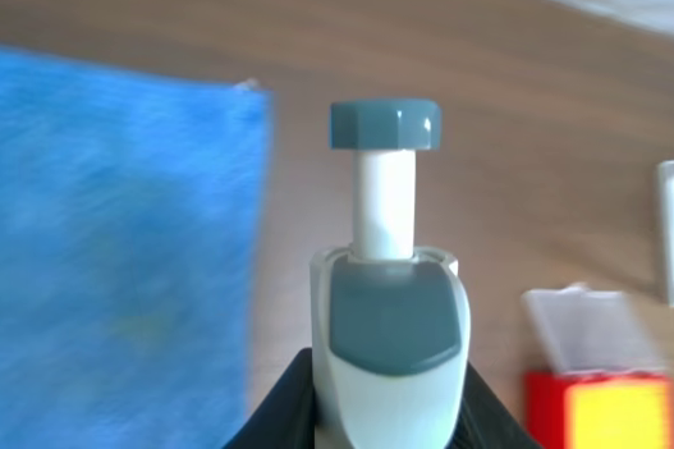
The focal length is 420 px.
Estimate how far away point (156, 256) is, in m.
0.314
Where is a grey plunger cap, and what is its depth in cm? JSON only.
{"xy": [385, 126], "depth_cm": 6.9}
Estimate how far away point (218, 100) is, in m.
0.340
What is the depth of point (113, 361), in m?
0.294
